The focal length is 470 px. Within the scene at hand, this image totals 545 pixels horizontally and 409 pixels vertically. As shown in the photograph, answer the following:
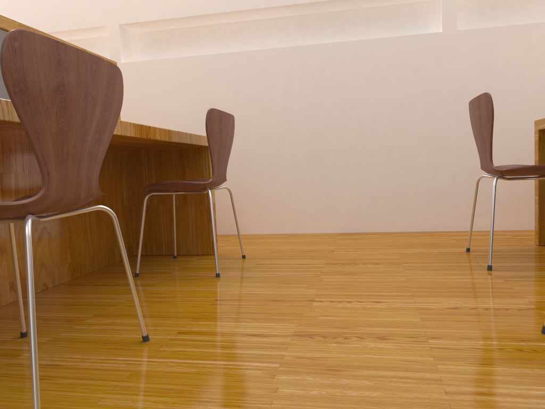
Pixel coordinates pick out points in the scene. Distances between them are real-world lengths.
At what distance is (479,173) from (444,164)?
0.21 metres

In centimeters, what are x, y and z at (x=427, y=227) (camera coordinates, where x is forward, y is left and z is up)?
(295, -97, -14)

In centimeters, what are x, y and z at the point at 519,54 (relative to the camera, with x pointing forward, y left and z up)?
(277, -145, 88)

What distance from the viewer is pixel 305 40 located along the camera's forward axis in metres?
3.22

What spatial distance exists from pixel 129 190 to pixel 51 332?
1.26 metres

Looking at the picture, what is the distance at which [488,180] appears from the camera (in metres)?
2.86

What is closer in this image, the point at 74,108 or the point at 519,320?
the point at 74,108

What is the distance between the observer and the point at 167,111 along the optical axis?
10.6 feet

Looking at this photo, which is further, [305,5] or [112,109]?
[305,5]

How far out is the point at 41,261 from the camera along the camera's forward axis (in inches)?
71.2

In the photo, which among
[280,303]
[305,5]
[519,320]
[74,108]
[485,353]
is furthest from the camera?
[305,5]

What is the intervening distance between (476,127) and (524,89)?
1.05m

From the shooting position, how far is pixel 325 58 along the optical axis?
118 inches

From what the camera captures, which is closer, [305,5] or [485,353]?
[485,353]

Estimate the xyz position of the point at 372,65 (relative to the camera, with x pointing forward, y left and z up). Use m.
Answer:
(2.94, -0.62, 0.86)

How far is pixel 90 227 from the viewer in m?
2.13

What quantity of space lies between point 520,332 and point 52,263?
165 centimetres

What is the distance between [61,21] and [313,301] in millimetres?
2918

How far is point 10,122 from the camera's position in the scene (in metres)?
1.08

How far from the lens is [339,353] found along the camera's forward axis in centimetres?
108

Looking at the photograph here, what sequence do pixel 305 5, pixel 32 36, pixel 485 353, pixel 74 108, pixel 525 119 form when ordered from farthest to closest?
1. pixel 305 5
2. pixel 525 119
3. pixel 485 353
4. pixel 74 108
5. pixel 32 36

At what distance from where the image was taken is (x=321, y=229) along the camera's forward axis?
3.08m

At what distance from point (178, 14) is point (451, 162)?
2.02 meters
